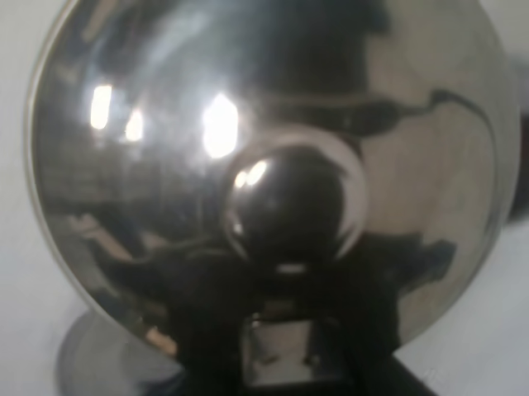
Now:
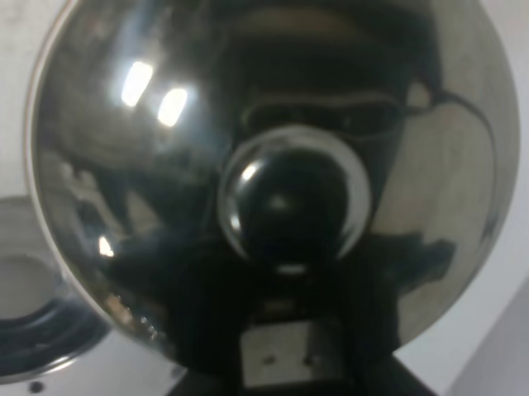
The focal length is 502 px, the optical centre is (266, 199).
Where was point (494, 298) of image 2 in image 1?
out of view
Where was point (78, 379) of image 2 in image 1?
out of view
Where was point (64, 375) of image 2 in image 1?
out of view
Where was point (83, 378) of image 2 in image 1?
out of view
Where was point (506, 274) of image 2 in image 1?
out of view
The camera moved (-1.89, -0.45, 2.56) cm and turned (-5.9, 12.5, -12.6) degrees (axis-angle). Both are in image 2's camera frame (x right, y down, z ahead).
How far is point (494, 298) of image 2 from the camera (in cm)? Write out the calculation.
In image 1: out of view, so can't triangulate
Depth by eye ≈ 38.5 cm
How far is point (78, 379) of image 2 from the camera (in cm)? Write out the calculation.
In image 1: out of view, so can't triangulate
Depth by eye ≈ 25.7 cm
